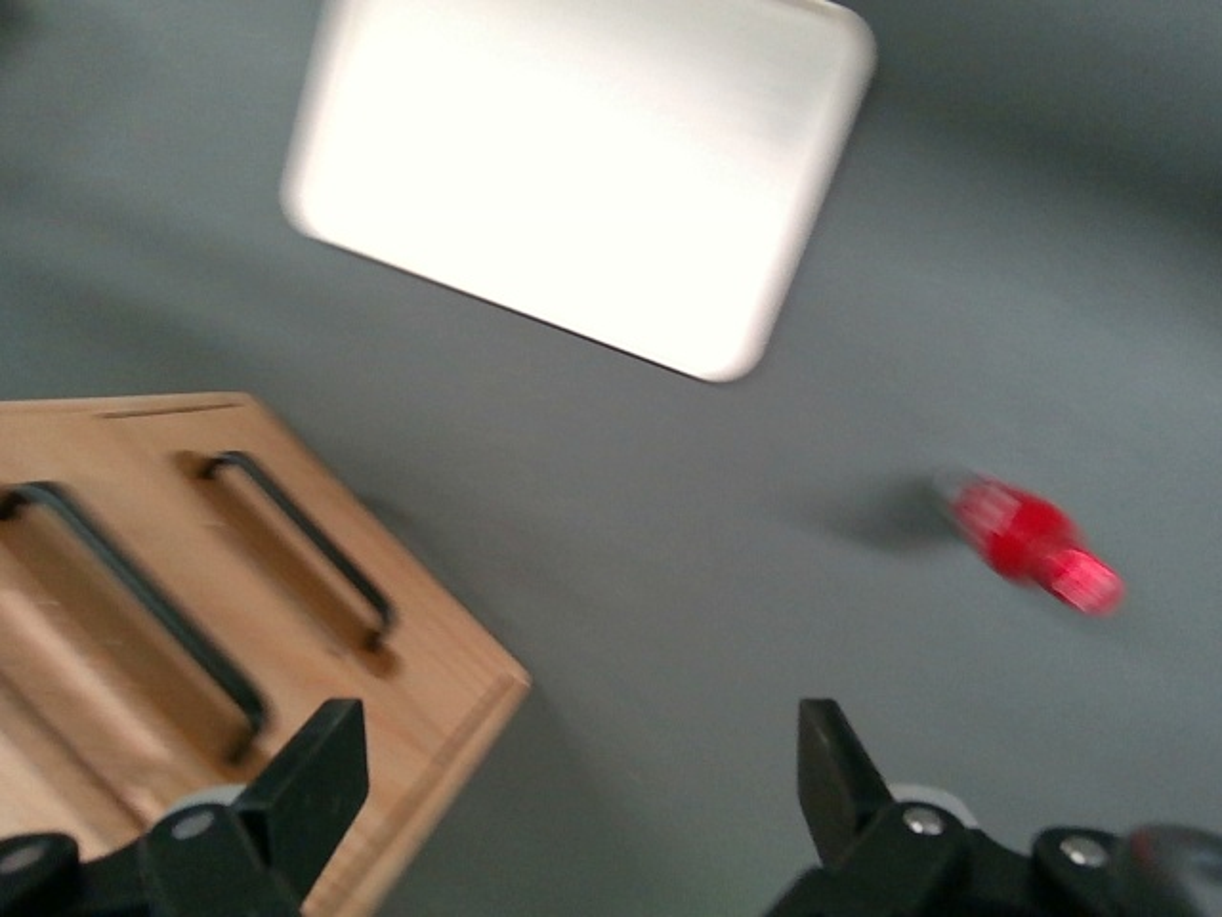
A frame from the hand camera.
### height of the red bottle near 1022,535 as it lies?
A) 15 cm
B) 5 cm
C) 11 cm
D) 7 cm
A

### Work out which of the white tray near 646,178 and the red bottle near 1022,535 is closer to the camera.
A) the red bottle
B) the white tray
A

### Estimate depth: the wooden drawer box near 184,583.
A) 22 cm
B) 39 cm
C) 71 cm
B

